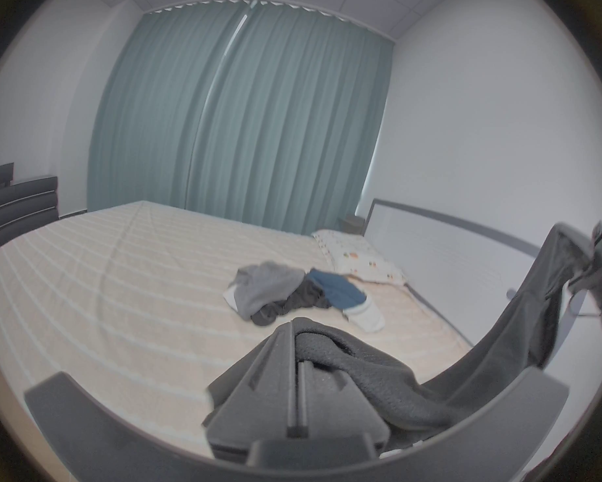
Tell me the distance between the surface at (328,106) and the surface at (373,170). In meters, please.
0.7 m

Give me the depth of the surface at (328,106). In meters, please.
Roughly 1.3 m from the viewpoint.

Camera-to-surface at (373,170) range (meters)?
The depth is 1.5 m.

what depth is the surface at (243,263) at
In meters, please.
Somewhere near 0.7 m.

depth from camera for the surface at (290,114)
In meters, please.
Maybe 1.3 m.

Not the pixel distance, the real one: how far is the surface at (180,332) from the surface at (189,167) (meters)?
Approximately 1.6 m.

